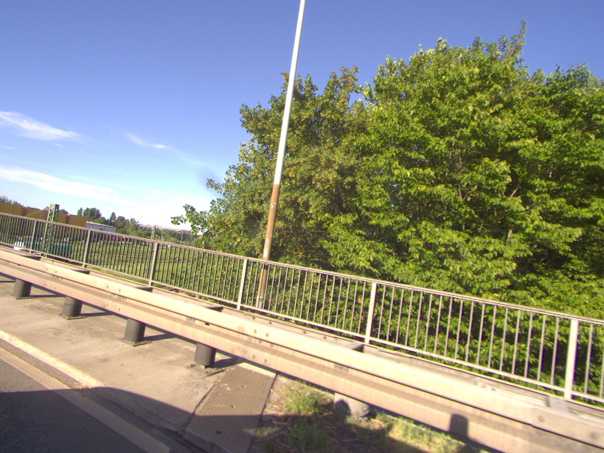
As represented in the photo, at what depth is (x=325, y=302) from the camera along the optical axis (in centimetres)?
690

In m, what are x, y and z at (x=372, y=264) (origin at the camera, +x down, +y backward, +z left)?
(0.61, -6.23, -1.17)

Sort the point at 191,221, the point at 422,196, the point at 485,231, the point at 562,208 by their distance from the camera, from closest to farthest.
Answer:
the point at 422,196 < the point at 562,208 < the point at 485,231 < the point at 191,221

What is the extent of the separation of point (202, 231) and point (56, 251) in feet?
17.0

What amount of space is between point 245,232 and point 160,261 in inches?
82.6

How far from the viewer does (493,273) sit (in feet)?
20.3

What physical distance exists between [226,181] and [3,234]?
762 cm

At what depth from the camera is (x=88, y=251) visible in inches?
364

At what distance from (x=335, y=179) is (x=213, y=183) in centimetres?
897

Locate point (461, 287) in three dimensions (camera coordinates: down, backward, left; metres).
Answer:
(1.12, -7.05, -3.01)

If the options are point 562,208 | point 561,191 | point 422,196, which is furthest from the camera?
point 561,191

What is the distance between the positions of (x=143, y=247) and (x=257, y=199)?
12.8 ft

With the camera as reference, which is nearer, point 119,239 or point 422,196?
point 422,196

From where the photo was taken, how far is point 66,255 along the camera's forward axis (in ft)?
31.5

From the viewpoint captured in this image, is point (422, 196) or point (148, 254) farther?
point (148, 254)

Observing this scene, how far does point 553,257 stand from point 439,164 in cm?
533

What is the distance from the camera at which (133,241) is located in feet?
27.8

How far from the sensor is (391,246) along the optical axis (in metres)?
8.76

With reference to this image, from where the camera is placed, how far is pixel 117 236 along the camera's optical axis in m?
8.89

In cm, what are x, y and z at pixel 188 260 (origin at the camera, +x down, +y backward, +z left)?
(68, -759, 232)

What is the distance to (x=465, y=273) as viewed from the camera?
6443 millimetres

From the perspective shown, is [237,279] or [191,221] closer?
[237,279]

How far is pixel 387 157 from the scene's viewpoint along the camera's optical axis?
24.3 feet
